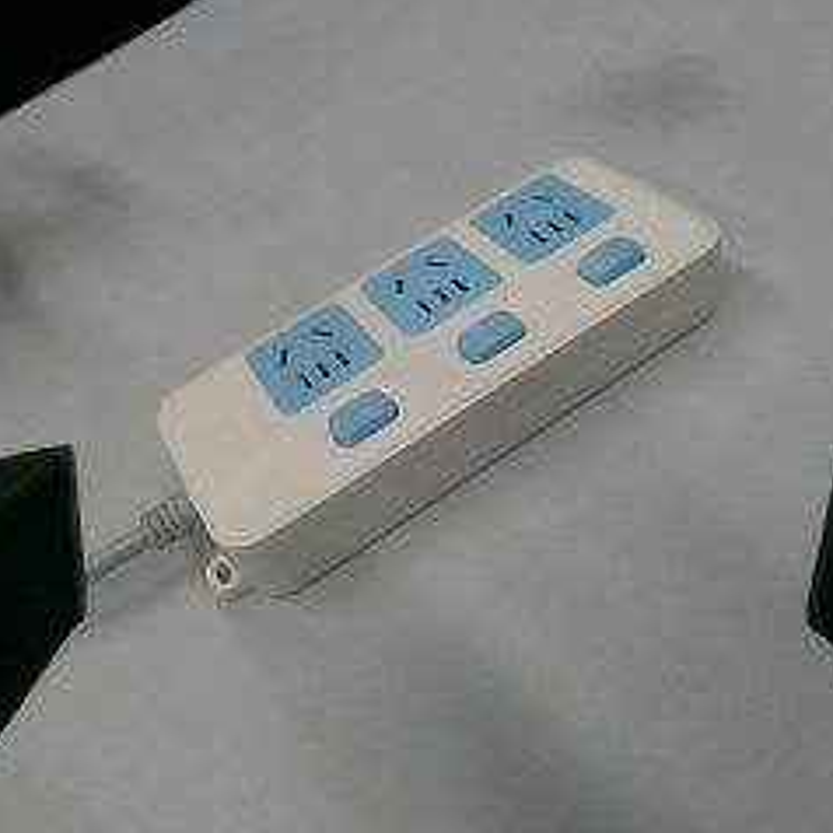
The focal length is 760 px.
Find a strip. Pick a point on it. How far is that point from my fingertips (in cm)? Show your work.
Where the fingertips would meet: at (426, 457), depth: about 11.2 cm
Strip: at (442, 358), depth: about 21.2 cm
Ahead = object depth - fingertip depth = 21.2 - 11.2 = 10.0 cm
Right of the fingertips: about 1.2 cm
Down from the fingertips: about -2.1 cm
Straight-line distance = sqrt(ahead^2 + right^2 + down^2) = sqrt(10.0^2 + 1.2^2 + (-2.1)^2) = 10.3 cm
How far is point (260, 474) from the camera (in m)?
0.20
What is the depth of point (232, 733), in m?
0.19
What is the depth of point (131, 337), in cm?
31.7
